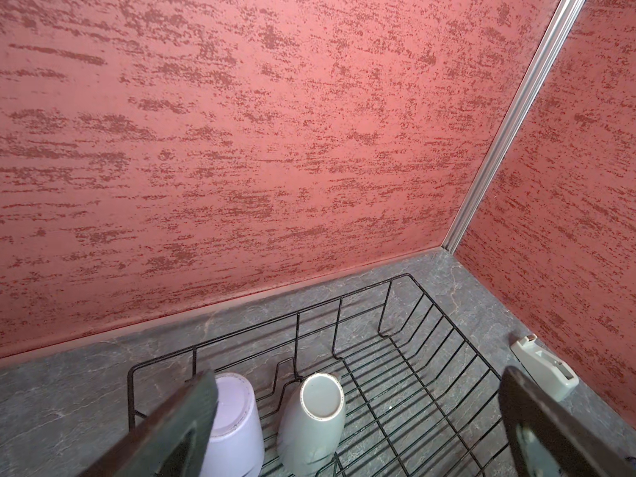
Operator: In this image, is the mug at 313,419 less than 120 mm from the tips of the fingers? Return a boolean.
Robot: false
